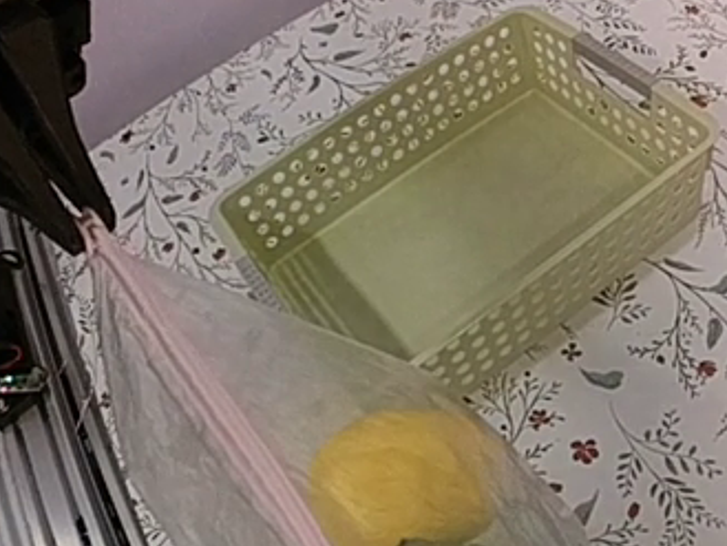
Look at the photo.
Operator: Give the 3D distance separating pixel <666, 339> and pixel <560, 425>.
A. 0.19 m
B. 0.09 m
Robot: B. 0.09 m
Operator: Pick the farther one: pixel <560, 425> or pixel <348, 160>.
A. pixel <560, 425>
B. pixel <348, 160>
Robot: B. pixel <348, 160>
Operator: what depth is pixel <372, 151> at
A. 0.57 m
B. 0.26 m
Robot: A. 0.57 m
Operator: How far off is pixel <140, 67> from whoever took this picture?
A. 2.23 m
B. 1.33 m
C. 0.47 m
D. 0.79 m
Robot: D. 0.79 m
